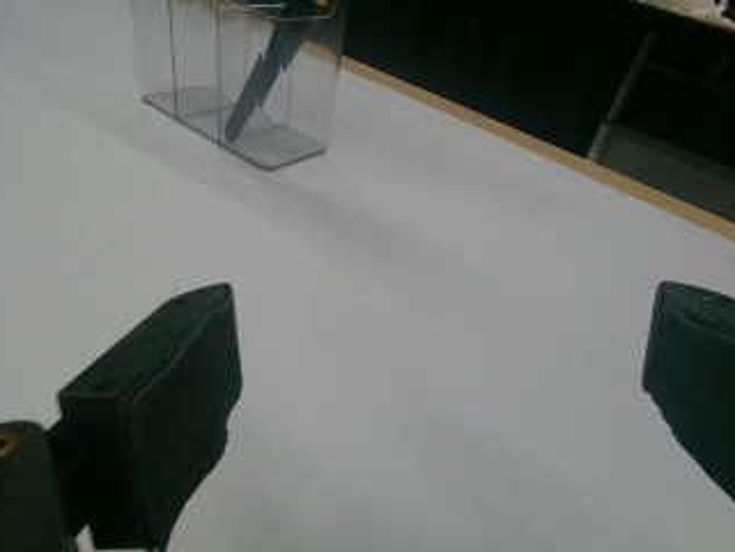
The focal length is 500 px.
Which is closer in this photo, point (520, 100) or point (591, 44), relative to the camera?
point (591, 44)

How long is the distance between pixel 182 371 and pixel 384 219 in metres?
0.22

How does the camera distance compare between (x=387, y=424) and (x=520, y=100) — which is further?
(x=520, y=100)

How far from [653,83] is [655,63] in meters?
0.06

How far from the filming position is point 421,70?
1549 millimetres

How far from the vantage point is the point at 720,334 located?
0.237 feet

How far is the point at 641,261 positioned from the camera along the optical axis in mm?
302

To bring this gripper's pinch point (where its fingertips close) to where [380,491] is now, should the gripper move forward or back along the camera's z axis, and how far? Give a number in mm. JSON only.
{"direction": "forward", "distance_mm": 45}

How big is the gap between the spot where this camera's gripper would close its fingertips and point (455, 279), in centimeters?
14.4

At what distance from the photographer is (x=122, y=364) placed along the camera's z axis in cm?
6.6

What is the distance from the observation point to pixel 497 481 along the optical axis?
0.545 ft

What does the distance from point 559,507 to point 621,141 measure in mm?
1633

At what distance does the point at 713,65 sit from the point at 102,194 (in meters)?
1.68

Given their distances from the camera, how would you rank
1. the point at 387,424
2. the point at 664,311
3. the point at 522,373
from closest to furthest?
the point at 664,311
the point at 387,424
the point at 522,373

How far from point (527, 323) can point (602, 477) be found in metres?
0.08

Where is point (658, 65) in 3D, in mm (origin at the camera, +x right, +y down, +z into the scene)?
(849, -614, 1399)

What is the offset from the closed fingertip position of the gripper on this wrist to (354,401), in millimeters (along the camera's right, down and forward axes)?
(-20, 37, 71)

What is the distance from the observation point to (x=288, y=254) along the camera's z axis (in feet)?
0.80

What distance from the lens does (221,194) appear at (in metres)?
0.28

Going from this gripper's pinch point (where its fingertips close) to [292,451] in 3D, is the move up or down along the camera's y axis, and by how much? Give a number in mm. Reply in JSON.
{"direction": "down", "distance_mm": 48}

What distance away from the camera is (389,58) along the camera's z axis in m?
1.56

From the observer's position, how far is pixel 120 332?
0.19m

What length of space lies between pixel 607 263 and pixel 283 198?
0.640 ft

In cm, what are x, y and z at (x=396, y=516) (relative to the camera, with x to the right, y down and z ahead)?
(0.9, 7.3, 15.1)

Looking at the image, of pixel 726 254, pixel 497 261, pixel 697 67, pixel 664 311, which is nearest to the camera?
pixel 664 311

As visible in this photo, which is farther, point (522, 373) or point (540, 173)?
point (540, 173)

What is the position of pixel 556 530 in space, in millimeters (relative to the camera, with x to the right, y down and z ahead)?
(61, 82, 155)
